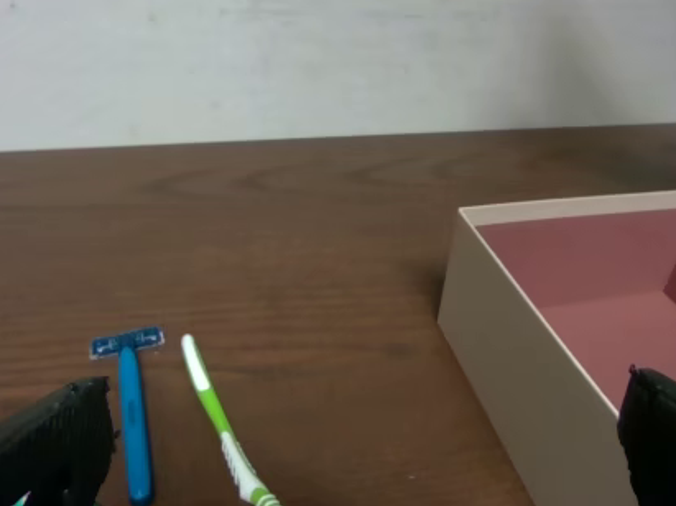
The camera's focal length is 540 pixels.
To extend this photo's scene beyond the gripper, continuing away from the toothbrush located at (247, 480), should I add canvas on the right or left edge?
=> right
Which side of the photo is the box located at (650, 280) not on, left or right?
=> left
